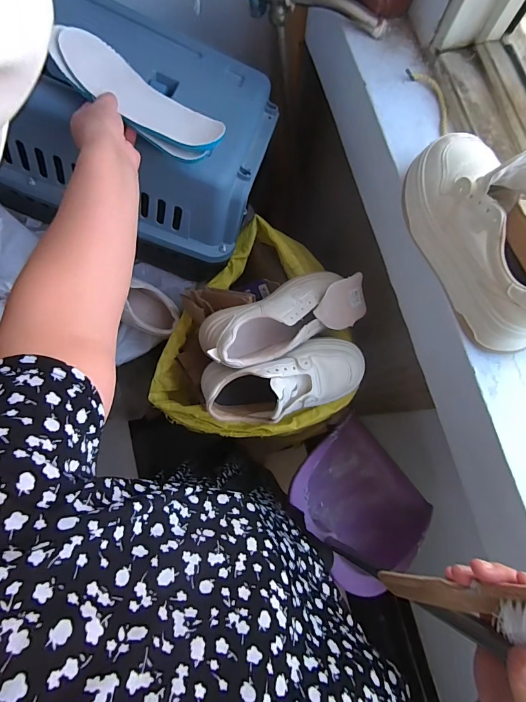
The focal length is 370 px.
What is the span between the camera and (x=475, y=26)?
46.8 cm

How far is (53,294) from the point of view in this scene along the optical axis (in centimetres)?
30.9

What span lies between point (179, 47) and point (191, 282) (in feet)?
1.25

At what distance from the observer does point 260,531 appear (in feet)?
1.05

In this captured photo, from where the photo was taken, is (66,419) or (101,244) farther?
(101,244)

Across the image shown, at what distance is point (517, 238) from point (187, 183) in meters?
0.42

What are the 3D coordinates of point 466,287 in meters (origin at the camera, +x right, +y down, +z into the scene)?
(0.225, -0.070, 0.411)

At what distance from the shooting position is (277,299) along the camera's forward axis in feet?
1.73

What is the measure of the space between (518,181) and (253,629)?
1.480 feet

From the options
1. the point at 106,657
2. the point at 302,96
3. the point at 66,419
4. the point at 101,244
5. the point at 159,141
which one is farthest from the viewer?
the point at 302,96

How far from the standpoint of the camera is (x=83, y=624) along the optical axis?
0.605ft

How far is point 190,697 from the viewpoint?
0.625 ft

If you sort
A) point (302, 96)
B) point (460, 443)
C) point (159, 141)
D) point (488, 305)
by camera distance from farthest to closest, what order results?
point (302, 96), point (460, 443), point (159, 141), point (488, 305)

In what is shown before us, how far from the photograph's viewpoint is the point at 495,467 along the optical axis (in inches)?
16.84

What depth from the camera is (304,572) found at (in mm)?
359

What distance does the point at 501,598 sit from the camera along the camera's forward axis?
0.26 metres

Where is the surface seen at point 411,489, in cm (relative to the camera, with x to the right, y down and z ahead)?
(30.8, 28.6, 76.8)

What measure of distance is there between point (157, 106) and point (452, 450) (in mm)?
588

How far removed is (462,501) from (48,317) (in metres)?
0.57

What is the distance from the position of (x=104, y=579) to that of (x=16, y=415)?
0.364 feet

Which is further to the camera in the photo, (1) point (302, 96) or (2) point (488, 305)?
(1) point (302, 96)

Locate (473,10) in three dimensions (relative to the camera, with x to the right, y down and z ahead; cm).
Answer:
(25.3, -41.0, 44.7)
